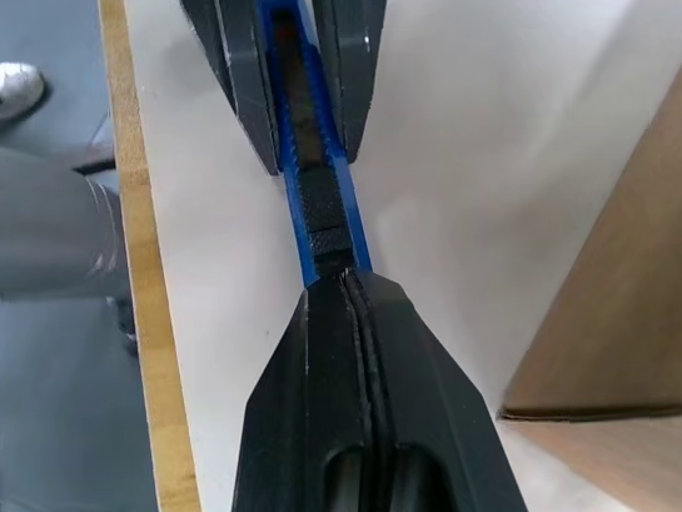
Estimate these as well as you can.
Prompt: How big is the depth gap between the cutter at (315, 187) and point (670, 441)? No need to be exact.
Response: 0.04 meters.

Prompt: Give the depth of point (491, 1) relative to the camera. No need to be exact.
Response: 0.13 meters.

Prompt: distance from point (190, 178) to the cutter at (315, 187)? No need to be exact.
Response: 0.03 meters.

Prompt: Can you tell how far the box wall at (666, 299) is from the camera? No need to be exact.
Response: 0.07 meters.

